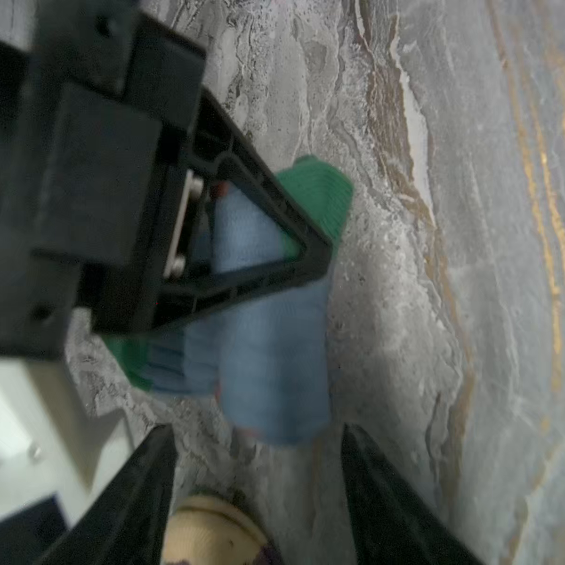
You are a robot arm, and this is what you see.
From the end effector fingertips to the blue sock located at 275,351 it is 35mm.
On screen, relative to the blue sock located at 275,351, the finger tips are lower.
